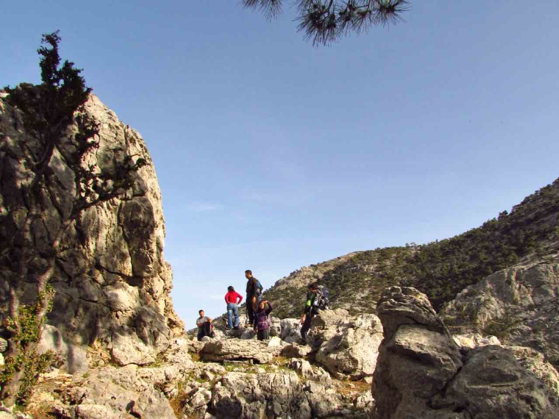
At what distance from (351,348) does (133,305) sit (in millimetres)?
7028

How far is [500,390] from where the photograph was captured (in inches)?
240

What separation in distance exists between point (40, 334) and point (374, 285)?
3413 cm

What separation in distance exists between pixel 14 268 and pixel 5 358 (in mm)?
3057

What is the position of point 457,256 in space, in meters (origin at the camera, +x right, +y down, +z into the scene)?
(17.22, 4.57, 38.55)

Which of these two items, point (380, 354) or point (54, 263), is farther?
point (54, 263)

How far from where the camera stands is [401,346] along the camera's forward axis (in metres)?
7.52

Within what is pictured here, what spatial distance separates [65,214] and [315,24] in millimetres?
9064

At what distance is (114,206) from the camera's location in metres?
13.7

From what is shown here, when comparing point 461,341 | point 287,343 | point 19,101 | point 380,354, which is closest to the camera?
point 380,354

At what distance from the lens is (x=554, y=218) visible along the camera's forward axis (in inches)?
1294

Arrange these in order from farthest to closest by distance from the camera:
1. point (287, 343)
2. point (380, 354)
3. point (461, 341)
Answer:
point (287, 343) > point (461, 341) > point (380, 354)

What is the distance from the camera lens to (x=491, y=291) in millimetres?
24007

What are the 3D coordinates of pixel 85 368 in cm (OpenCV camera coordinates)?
(-489, 401, 1002)

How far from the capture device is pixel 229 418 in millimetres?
9172

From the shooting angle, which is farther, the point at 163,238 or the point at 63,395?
the point at 163,238

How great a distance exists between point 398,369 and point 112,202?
10676 mm

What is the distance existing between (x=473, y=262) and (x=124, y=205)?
3142 centimetres

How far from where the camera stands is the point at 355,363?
1199cm

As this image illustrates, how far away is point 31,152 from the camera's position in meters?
11.8

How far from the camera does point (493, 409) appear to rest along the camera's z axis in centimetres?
594

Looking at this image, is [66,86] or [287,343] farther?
[287,343]

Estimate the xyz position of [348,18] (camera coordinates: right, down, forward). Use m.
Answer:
(1.84, -5.06, 10.55)
